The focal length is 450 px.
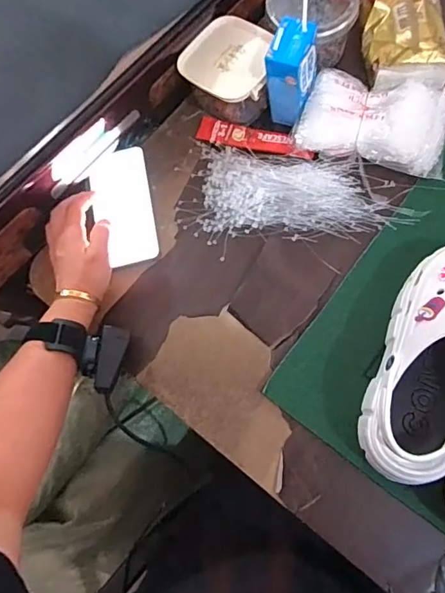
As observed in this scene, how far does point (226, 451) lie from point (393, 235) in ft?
1.020

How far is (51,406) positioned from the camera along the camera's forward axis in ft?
1.466

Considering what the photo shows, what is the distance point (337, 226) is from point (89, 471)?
0.493m

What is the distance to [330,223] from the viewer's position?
0.536 meters

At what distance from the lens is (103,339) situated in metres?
0.515

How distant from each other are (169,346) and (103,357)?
71mm

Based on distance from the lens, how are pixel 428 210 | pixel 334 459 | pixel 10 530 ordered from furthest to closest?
1. pixel 428 210
2. pixel 334 459
3. pixel 10 530

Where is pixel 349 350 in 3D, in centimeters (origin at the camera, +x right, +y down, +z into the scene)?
(14.2, 5.9, 48.4)

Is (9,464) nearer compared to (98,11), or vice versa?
(9,464)

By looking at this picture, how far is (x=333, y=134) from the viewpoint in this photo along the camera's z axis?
54.2 cm

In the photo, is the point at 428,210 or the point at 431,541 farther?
the point at 428,210

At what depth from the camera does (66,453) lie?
25.79 inches

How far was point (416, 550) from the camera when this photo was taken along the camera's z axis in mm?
415

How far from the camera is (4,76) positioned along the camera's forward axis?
53.3cm

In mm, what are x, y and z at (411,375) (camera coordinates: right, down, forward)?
(179, 75, 404)

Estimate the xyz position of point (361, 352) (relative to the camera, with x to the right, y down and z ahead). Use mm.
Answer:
(153, 62, 478)

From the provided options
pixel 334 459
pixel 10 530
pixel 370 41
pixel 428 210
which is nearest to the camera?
pixel 10 530

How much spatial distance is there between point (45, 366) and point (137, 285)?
14.4 centimetres

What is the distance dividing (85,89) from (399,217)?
0.384 m

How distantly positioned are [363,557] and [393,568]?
0.030 metres

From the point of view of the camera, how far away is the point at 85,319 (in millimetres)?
511

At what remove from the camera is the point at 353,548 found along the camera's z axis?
0.430 metres
